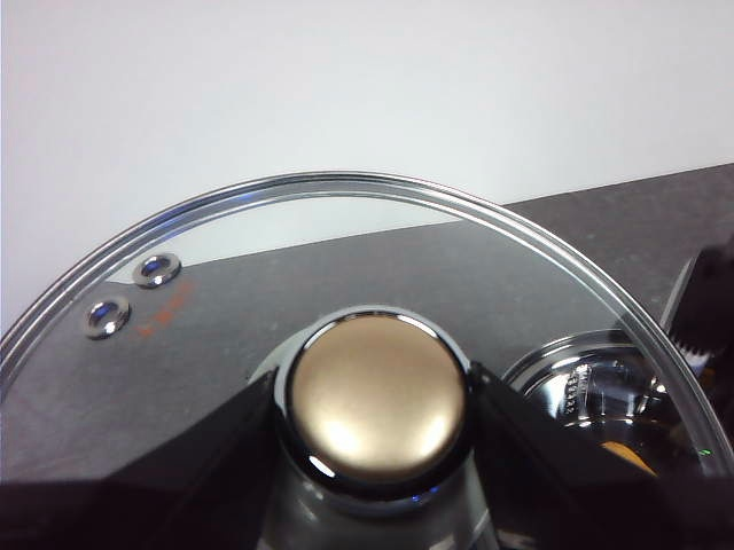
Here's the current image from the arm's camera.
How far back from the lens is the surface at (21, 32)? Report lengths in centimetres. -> 61.9 centimetres
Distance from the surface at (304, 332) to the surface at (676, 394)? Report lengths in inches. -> 4.6 inches
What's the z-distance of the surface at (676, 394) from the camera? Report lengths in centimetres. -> 15.7 centimetres
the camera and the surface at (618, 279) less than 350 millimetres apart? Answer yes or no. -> No
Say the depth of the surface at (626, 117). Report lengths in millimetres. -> 817 millimetres
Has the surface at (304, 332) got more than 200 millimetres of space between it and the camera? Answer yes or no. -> No
